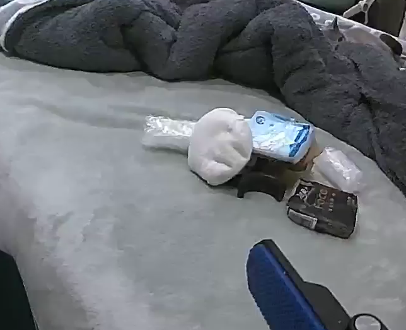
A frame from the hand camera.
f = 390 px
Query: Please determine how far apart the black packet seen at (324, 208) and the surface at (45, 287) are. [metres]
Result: 0.275 m
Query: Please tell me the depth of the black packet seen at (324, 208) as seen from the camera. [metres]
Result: 0.364 m
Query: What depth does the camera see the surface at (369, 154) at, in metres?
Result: 0.521 m
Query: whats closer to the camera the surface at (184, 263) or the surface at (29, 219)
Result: the surface at (184, 263)
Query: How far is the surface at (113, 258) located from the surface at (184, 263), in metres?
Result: 0.059 m
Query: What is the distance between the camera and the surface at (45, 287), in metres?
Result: 0.333 m
